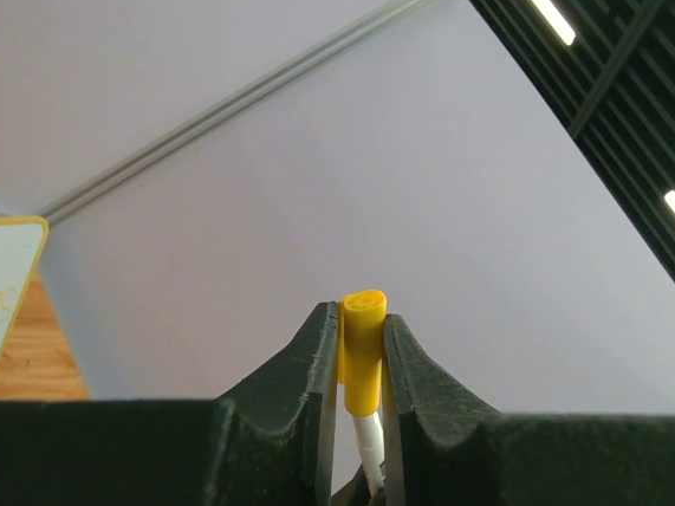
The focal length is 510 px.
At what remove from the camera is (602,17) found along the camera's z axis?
2.23 m

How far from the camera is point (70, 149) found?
2.911 ft

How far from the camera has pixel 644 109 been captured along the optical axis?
89.49 inches

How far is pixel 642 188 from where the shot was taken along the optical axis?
99.16 inches

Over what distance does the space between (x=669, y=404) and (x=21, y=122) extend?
1.06 metres

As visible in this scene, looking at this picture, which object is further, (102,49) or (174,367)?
(174,367)

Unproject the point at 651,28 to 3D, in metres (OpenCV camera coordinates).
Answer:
(1.280, -0.912, 2.003)

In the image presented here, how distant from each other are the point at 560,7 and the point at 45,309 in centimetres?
260.7

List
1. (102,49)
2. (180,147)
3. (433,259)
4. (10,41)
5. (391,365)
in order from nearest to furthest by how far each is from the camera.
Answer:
(391,365), (10,41), (102,49), (433,259), (180,147)

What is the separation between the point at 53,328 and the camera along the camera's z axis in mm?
864

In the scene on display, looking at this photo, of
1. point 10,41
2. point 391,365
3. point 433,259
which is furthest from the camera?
point 433,259

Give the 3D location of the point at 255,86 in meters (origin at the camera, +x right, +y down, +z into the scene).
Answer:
(-0.150, -0.307, 0.956)

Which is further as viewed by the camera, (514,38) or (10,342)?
(514,38)

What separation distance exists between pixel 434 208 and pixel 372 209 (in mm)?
106

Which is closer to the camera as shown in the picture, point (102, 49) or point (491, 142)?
point (102, 49)

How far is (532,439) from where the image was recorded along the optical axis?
0.03m

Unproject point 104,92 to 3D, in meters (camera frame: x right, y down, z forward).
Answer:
(-0.363, -0.250, 0.812)

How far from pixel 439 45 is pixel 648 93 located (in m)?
1.77

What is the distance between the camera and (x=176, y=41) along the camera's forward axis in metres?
0.79

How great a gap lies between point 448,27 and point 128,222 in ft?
2.27

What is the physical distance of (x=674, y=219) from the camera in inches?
95.20

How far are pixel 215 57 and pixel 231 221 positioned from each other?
28.2 centimetres

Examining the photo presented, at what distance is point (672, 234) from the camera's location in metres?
2.48
